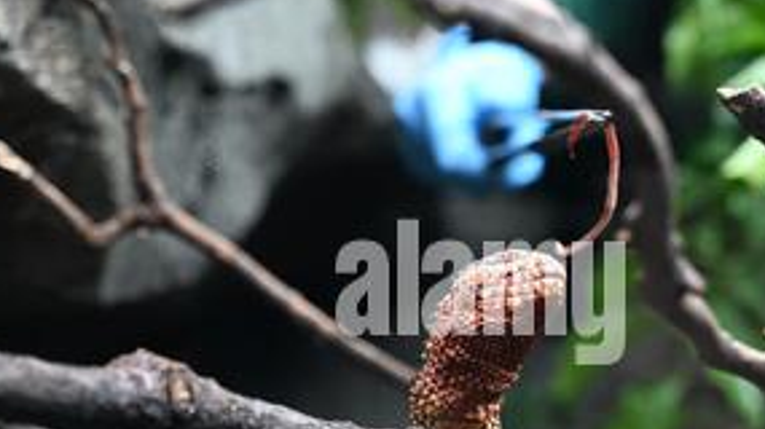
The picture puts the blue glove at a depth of 120.3 cm.
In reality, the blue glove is 8.4 cm wide.
